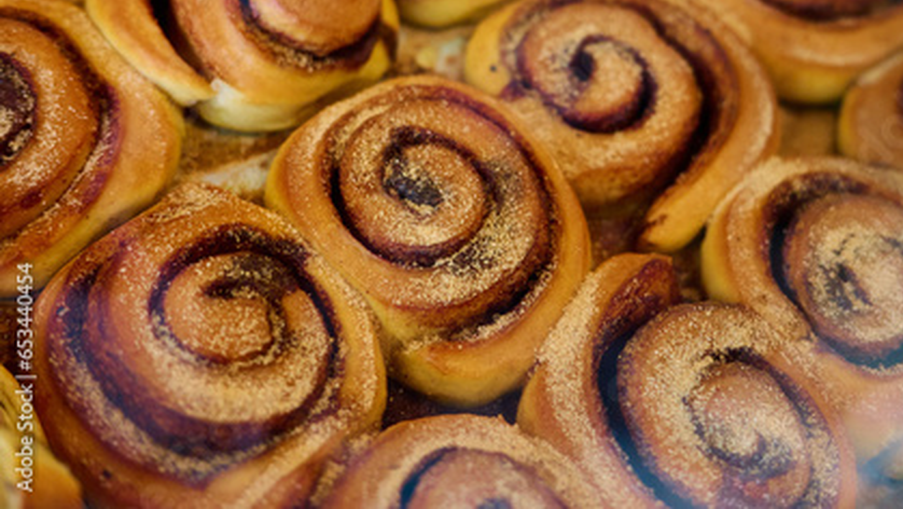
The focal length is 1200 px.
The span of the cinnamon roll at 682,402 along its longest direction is 10.0 centimetres.
